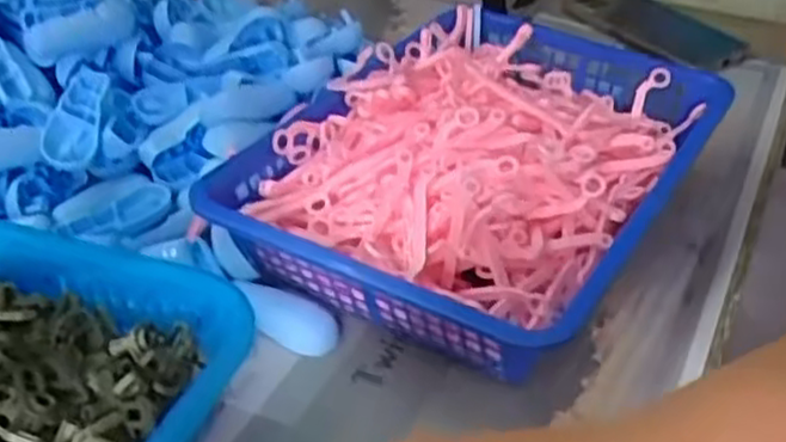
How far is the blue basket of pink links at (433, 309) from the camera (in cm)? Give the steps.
Edge pixels: (192, 207), (732, 88)
Actual size ≈ 33.1 cm
Size in pixels = sqrt((732 - 192)^2 + (207 - 88)^2) = 553 px
Focal length ≈ 870 px
Distance = focal length * actual size / size in pixels = 870 * 33.1 / 553 = 52.1 cm
